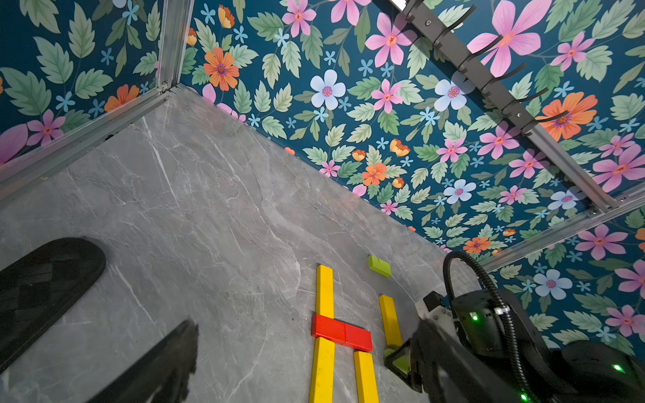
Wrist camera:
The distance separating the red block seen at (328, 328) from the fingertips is 310mm.
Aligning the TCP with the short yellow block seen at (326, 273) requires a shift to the right.
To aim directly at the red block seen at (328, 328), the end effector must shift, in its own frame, down.
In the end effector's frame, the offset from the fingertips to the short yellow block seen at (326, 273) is 26mm right, 219mm down and 266mm forward.
